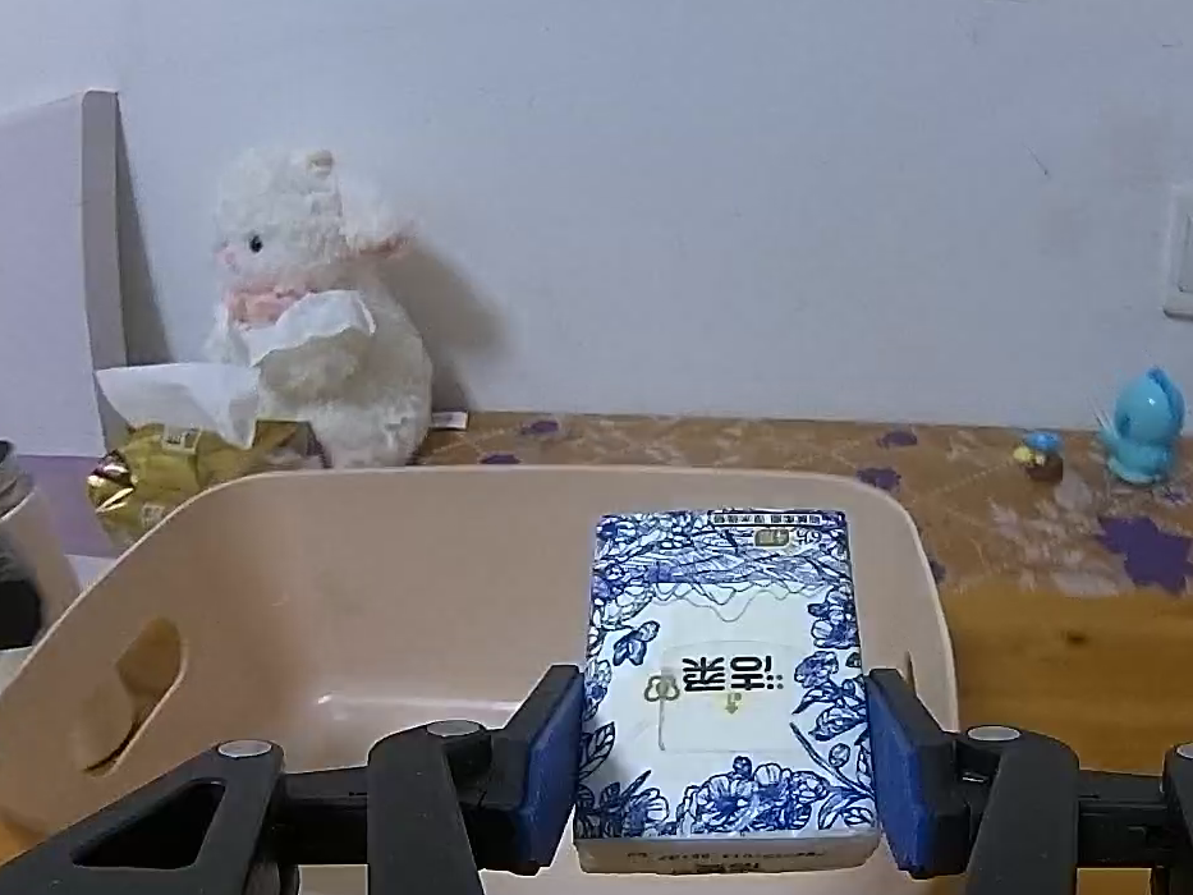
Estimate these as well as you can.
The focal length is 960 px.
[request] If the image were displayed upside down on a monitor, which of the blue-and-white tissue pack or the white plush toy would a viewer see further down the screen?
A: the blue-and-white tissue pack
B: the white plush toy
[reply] B
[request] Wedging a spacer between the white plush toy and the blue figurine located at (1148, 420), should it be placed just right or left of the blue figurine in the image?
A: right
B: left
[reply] B
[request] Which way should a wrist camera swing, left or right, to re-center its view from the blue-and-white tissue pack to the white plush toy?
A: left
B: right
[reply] A
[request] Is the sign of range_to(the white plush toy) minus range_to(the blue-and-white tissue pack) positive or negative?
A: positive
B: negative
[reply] A
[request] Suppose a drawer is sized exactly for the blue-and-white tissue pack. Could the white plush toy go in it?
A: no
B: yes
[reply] A
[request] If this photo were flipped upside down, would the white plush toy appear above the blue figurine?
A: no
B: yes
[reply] A
